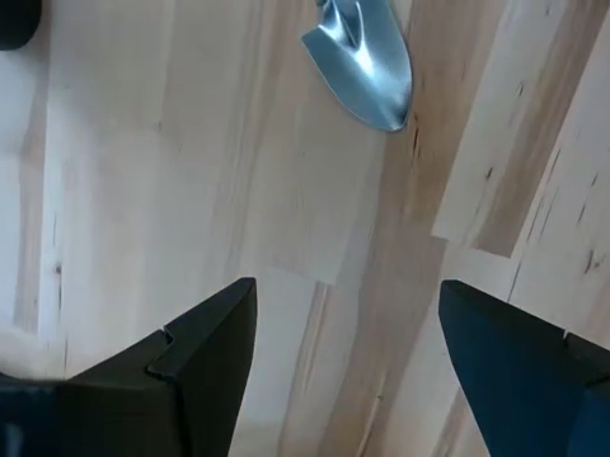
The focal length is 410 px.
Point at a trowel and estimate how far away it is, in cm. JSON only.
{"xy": [353, 43], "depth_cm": 21.6}
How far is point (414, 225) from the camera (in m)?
0.23
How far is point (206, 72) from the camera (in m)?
0.25
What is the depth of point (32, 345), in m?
0.34
